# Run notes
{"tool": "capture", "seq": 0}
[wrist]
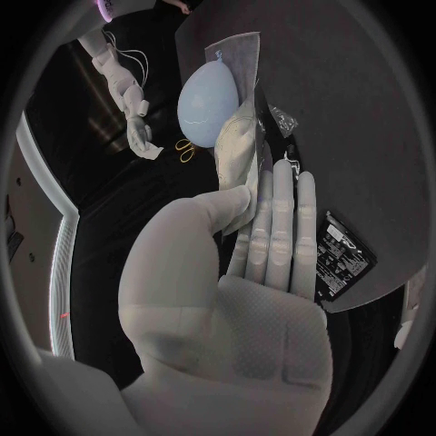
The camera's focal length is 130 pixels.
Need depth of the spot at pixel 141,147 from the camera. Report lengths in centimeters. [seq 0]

47.0 cm.

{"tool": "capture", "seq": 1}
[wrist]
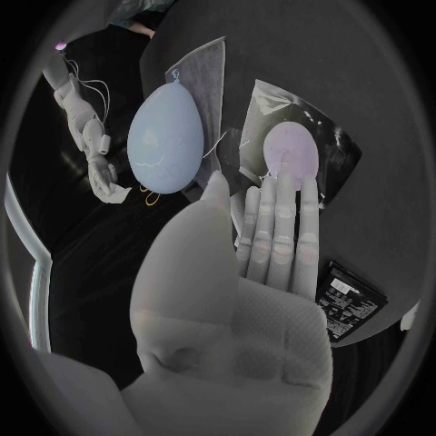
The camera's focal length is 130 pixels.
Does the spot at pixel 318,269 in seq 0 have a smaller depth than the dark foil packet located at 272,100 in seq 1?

No.

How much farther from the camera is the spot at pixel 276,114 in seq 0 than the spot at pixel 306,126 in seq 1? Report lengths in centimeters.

10.6 cm.

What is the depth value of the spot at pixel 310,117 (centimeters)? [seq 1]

10.5 cm.

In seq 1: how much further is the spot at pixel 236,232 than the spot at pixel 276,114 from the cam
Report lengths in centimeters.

24.0 cm.

